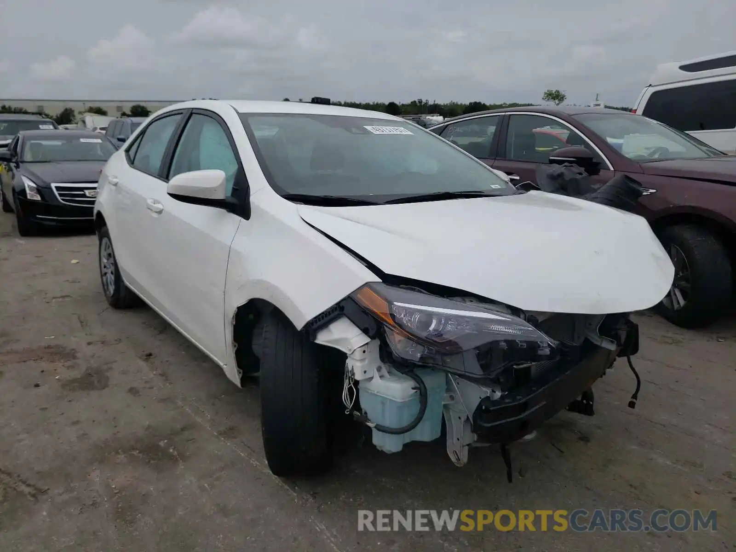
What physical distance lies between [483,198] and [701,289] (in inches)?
87.6

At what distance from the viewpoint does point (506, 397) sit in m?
1.96

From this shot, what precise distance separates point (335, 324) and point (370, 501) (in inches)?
33.7

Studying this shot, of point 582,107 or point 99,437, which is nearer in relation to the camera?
point 99,437

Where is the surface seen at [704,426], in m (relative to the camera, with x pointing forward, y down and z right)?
(2.98, 0.78, 1.74)

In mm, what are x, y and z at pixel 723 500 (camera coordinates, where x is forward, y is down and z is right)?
(2393, 932, 1479)

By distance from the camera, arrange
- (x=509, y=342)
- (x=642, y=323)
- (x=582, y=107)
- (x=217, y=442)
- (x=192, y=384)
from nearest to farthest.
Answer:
(x=509, y=342), (x=217, y=442), (x=192, y=384), (x=642, y=323), (x=582, y=107)

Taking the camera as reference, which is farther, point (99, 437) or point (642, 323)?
point (642, 323)

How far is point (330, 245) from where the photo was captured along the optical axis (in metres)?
2.11

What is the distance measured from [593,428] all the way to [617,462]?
317 mm

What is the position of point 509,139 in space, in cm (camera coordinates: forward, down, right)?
(557, -132, 137)

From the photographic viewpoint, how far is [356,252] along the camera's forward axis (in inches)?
80.4

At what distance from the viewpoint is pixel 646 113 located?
773 cm

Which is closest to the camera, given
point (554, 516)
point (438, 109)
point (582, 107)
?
point (554, 516)

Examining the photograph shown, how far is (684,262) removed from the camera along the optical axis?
14.0 feet

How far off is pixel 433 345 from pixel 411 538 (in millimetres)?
852

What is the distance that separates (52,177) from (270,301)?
7.13m

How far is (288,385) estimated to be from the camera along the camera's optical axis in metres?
2.18

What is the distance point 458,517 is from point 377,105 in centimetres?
2787

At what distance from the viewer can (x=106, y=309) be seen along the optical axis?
4.77 metres

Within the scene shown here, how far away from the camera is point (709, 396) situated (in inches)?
130

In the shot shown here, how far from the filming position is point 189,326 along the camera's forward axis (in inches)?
123

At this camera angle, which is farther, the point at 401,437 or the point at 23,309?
the point at 23,309
